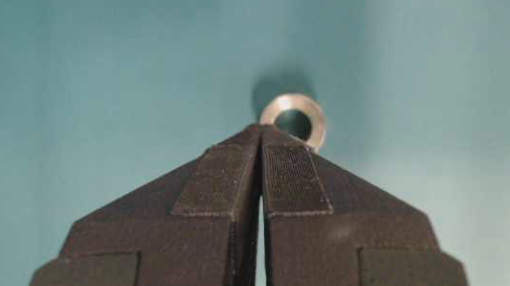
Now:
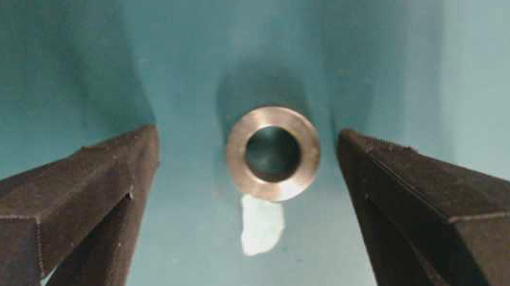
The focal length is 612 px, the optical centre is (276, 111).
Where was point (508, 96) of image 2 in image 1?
[457, 89]
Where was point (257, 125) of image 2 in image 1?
[281, 107]
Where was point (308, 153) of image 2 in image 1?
[316, 126]
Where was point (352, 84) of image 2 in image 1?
[347, 80]
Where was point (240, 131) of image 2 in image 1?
[269, 111]
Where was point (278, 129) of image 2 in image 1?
[295, 110]
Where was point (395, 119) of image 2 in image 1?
[377, 105]
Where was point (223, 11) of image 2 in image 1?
[258, 28]
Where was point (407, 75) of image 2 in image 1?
[386, 74]
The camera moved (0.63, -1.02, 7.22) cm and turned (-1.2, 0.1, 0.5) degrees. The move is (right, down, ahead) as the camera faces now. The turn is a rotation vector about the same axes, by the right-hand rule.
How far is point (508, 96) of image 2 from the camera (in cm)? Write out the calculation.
In image 1: (457, 89)
Lens distortion: small
Without the rotation = (457, 89) rotated by (1.2, -0.1, -0.5) degrees = (456, 75)
Disparity in x = 456 - 508 = -52 px
Pixels from centre = 456 - 276 = 180 px
Depth = (focal length × move right - pixels from centre × move ahead) / disparity = (612 × 0.63 - 180 × 7.22) / (-52) = (385.56 - 1299.6) / (-52) = -914.04 / (-52) = 17.6 cm
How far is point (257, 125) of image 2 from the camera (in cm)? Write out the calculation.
In image 1: (281, 107)
Lens distortion: small
Without the rotation = (281, 107) rotated by (1.2, -0.1, -0.5) degrees = (280, 94)
Disparity in y = 94 - 125 = -31 px
Pixels from centre = 94 - 111 = -17 px
Depth = (focal length × move down - pixels from centre × move ahead) / disparity = (612 × (-1.02) - (-17) × 7.22) / (-31) = (-624.24 - (-122.74)) / (-31) = -501.5 / (-31) = 16.2 cm
